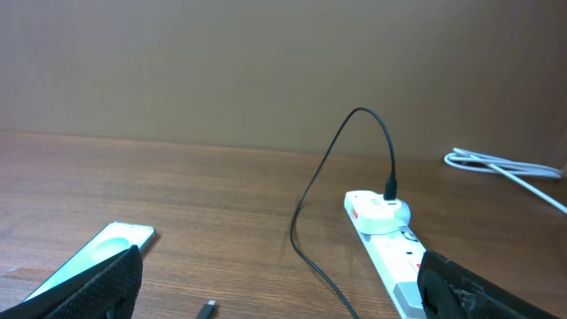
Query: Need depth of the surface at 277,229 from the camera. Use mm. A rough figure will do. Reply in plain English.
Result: Around 403mm.
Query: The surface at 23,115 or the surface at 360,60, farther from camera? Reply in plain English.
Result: I'd go with the surface at 23,115.
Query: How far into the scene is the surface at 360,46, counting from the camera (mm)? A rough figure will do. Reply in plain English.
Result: 549mm or so.
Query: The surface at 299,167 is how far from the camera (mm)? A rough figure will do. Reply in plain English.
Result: It's about 576mm away.
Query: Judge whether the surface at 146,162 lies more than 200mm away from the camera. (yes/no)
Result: yes
